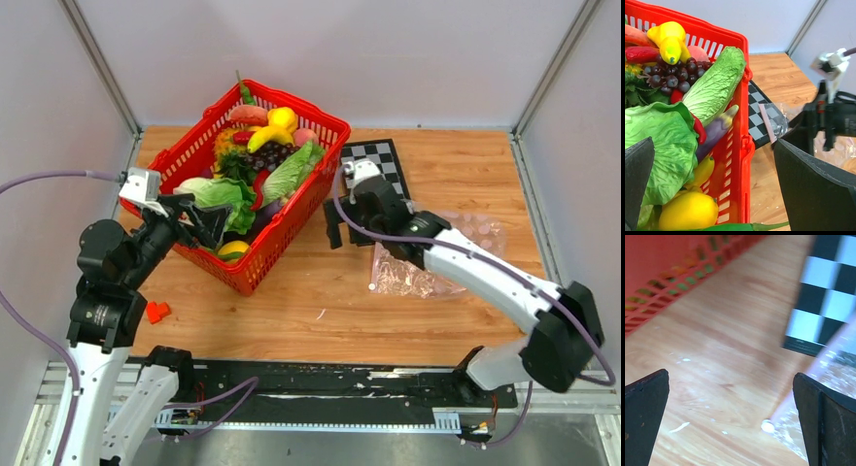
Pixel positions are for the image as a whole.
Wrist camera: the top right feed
Q1. The lettuce @ [633, 137]: still ahead of the fingertips after they advance 7 cm in the direction they face? Return a boolean.
A1. False

Q2. how much do we shift the wrist sideways to center the fingers on the lemon @ [688, 211]
Measure in cm.
A2. left by 3

Q3. Should you shift left or right to be lined up with the lettuce @ [633, 137]?
A3. left

